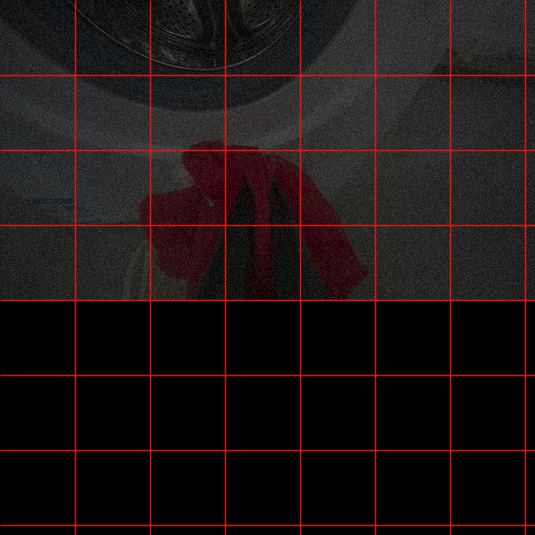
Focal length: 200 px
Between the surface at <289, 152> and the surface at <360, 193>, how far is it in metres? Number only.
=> 0.388
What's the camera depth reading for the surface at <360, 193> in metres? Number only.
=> 0.606
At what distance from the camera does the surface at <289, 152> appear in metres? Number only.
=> 0.326
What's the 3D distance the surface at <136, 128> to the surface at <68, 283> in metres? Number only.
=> 0.329
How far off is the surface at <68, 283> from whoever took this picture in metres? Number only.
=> 0.343
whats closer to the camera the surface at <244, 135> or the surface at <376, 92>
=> surface at <376, 92>
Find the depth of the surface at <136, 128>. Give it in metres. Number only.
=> 0.282
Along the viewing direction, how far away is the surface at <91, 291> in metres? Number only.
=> 0.345
